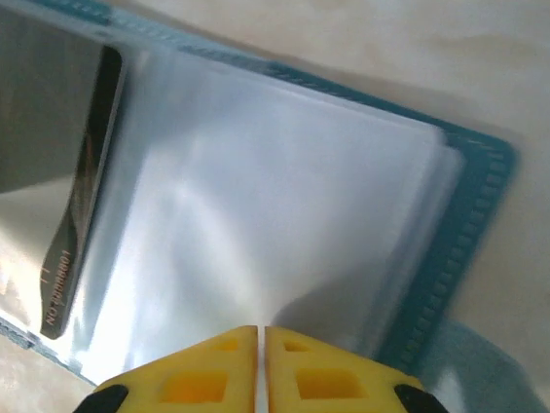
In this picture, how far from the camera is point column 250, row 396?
Point column 250, row 396 sits about 2.4 inches away.
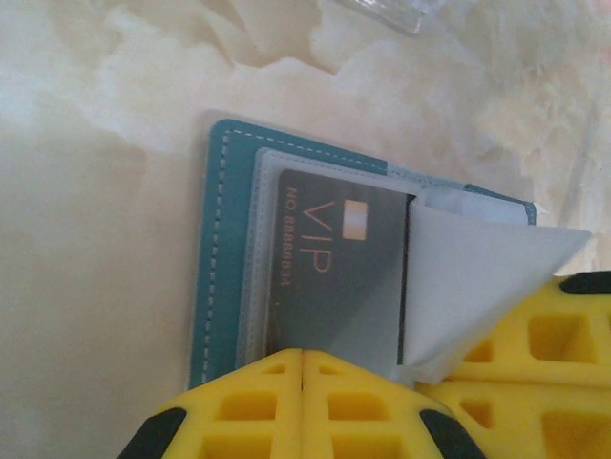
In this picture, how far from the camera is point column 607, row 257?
Point column 607, row 257 sits about 9.3 inches away.
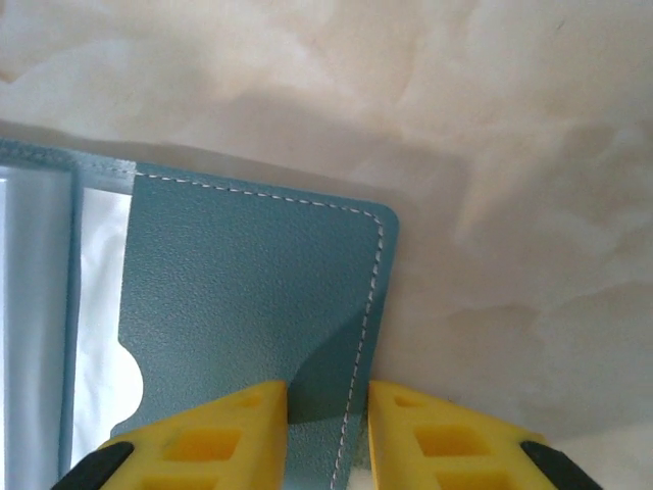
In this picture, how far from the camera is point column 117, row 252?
Point column 117, row 252 sits about 3.7 inches away.
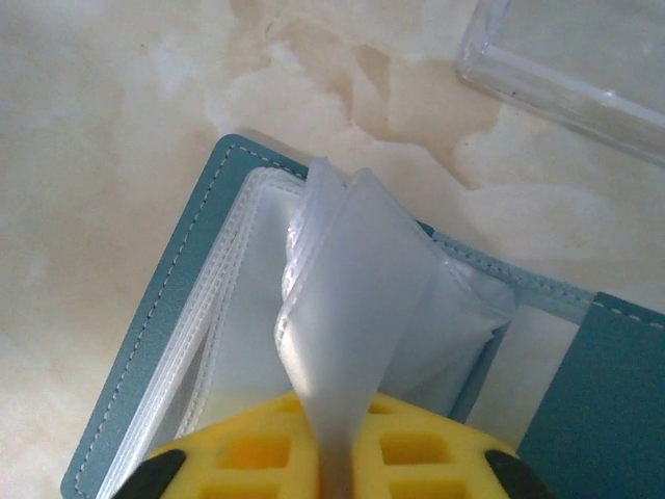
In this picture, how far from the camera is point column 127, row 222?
Point column 127, row 222 sits about 4.3 inches away.
